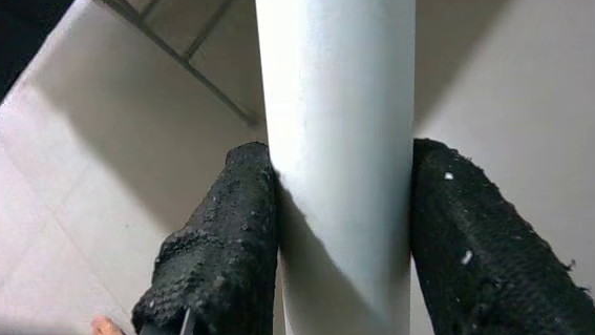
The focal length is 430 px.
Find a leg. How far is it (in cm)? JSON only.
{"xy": [333, 26], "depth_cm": 7.0}
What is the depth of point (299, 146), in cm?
7.7
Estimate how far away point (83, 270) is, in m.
1.164
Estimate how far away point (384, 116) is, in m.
0.075
